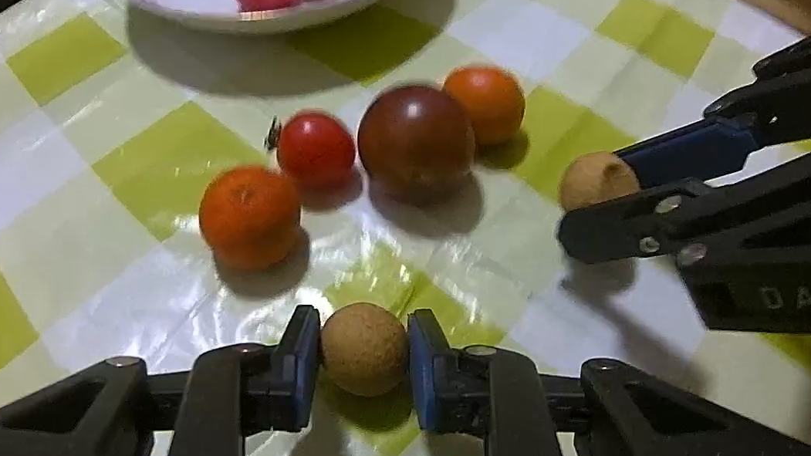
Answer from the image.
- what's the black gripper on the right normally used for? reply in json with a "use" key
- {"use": "grasping and holding objects"}
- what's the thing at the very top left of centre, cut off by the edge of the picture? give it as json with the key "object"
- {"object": "white dish"}
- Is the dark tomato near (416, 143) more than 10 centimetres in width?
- no
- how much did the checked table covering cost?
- i can't tell its price from a photo.
